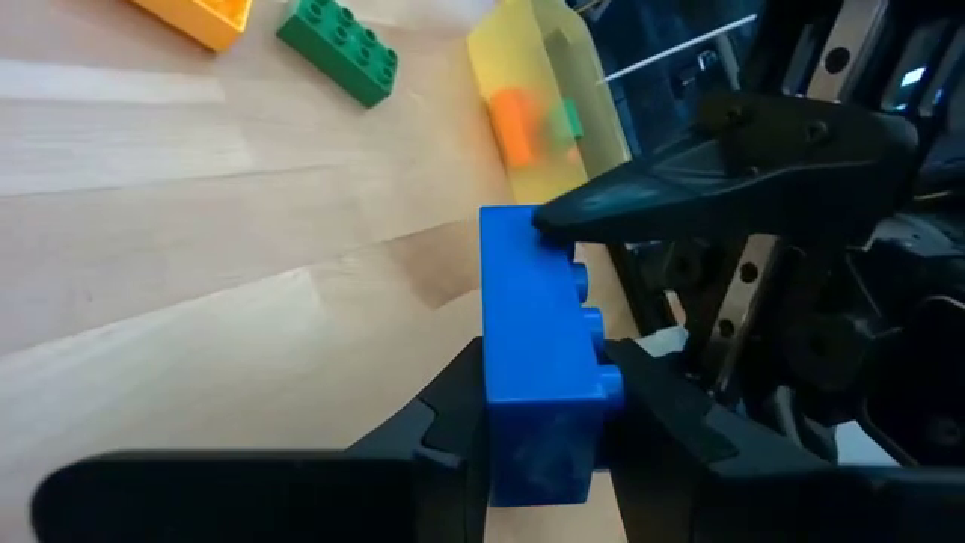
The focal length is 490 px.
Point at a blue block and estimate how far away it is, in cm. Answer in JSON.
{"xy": [554, 392], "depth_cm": 7.7}
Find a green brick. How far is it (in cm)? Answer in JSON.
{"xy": [323, 32], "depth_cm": 25.5}
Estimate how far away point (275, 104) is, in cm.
24.2
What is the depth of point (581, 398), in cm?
7.6
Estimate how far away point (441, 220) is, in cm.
31.9
